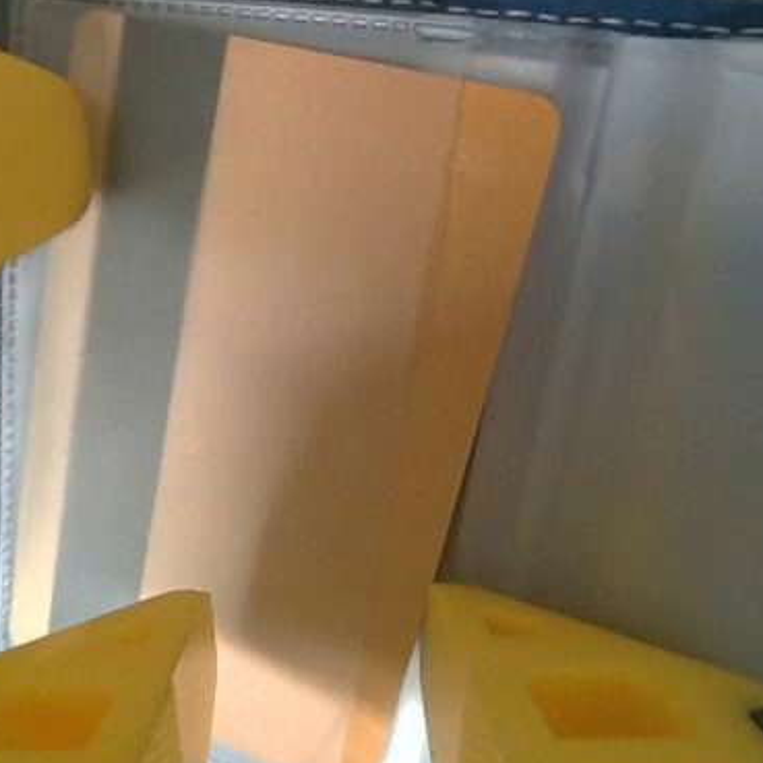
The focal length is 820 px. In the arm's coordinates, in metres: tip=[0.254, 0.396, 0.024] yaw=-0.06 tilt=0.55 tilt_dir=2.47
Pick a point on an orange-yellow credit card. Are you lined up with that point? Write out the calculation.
Orange-yellow credit card: at (321, 362)
Spot straight below the gripper: (342, 603)
Gap right in the image ~ -0.002 m
Gap up in the image ~ 0.030 m
Image right, in the arm's axes = (cos(yaw), sin(yaw)) = (cos(-0.06), sin(-0.06)) = (0.998, -0.060)
Image up, in the arm's axes = (-sin(yaw), cos(yaw)) = (0.060, 0.998)
Move = gap right * image right + gap up * image up = -0.002 * (0.998, -0.060) + 0.030 * (0.060, 0.998) = (0.000, 0.030) m
New position = tip + move = (0.254, 0.396) + (0.000, 0.030) = (0.254, 0.426) m
Length of the move = sqrt(0.000**2 + 0.030**2) = 0.030 m
Lined up (within 0.02 m)? 0.030 >= 0.02, so no
